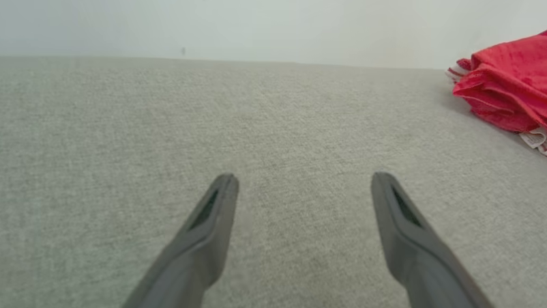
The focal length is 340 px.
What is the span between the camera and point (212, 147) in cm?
18.4

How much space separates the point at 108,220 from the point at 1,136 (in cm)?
8.2

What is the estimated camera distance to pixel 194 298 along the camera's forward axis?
0.079m

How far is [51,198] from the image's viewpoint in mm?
136

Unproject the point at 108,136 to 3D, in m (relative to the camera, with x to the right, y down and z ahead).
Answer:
(-0.084, -0.009, 0.177)

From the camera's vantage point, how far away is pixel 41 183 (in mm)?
142

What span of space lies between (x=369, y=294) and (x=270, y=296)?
0.039 metres

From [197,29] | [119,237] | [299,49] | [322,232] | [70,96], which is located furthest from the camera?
[299,49]

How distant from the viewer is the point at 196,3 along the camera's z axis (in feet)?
1.648

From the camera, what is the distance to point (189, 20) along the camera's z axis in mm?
514

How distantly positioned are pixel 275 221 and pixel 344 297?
41 mm

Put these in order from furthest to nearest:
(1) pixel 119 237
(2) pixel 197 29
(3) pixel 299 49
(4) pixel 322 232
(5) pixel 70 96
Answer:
1. (3) pixel 299 49
2. (2) pixel 197 29
3. (5) pixel 70 96
4. (4) pixel 322 232
5. (1) pixel 119 237

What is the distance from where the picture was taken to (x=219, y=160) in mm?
175

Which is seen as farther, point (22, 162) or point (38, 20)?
point (38, 20)

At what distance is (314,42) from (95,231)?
23.37 inches

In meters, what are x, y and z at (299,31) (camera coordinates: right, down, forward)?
(0.048, -0.229, 0.616)

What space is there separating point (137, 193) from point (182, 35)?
0.439m

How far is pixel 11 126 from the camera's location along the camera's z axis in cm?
17.1

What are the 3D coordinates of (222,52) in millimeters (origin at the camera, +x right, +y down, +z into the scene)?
(-87, -176, 576)

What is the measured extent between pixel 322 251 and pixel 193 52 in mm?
487

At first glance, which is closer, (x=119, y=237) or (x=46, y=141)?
(x=119, y=237)

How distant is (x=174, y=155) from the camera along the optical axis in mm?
173

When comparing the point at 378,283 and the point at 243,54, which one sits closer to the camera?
the point at 378,283
